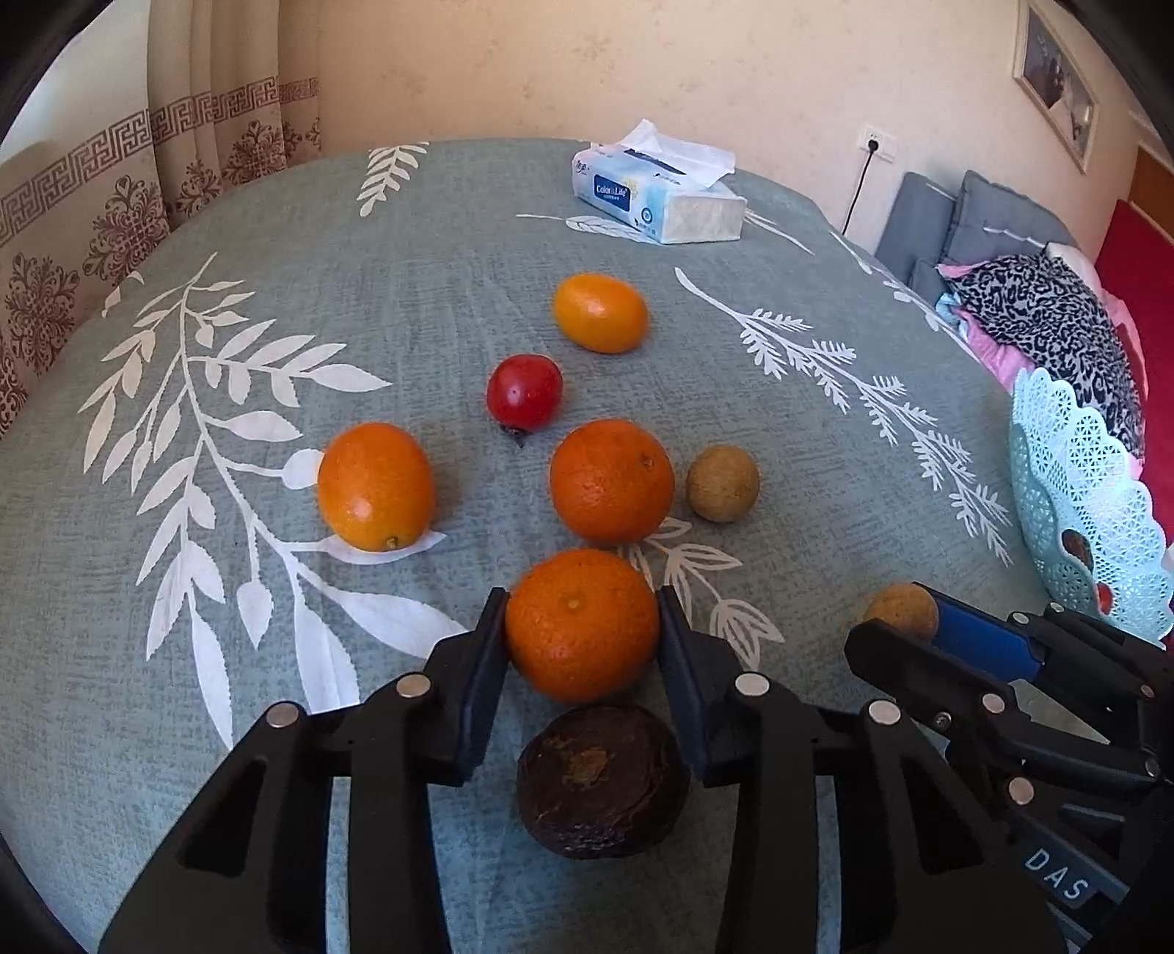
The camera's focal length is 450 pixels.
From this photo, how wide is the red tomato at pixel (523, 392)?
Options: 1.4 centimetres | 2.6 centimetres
2.6 centimetres
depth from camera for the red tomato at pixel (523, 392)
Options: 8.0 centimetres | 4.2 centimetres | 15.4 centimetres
15.4 centimetres
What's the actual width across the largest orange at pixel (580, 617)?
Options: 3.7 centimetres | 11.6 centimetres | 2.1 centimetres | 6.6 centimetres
3.7 centimetres
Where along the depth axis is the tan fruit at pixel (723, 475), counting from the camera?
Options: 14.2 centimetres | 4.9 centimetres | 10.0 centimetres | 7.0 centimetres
14.2 centimetres
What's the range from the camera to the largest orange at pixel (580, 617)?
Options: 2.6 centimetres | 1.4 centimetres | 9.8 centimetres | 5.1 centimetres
9.8 centimetres
